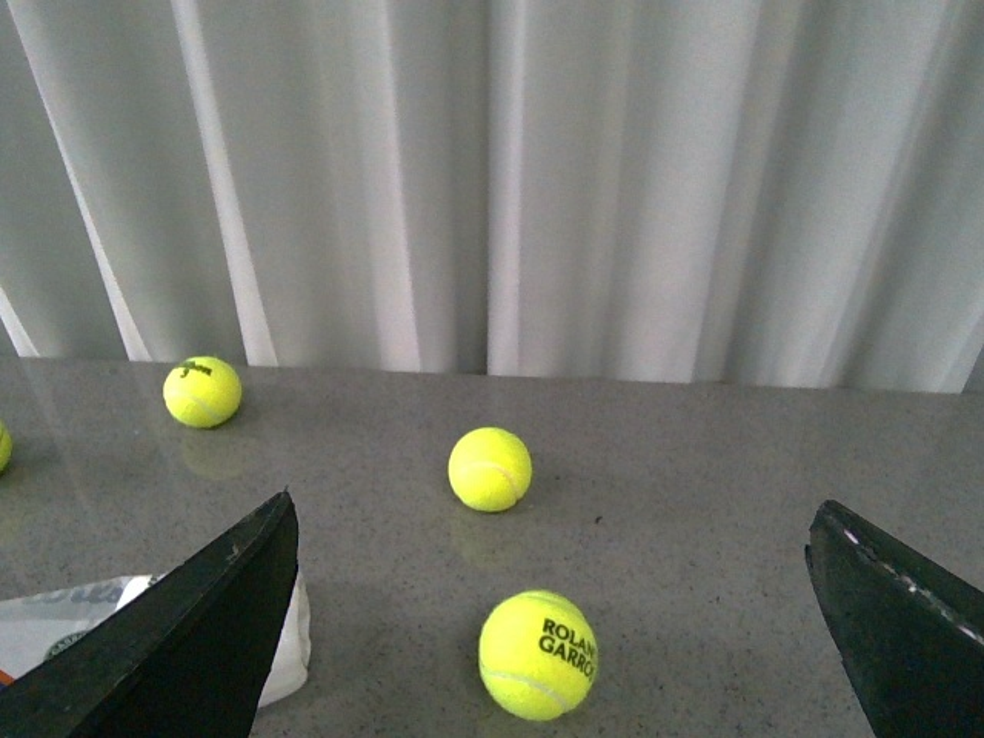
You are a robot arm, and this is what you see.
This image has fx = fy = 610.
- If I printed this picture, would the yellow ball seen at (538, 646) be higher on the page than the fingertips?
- No.
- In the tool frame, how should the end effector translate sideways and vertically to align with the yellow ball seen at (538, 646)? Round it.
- To center the yellow ball seen at (538, 646) on the tool axis, the gripper moves 2cm right and 21cm down.
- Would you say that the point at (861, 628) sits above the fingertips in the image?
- No.
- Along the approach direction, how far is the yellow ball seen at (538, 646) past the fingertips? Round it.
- In the pointing direction, the distance still to close between the jaws and the yellow ball seen at (538, 646) is 13cm.
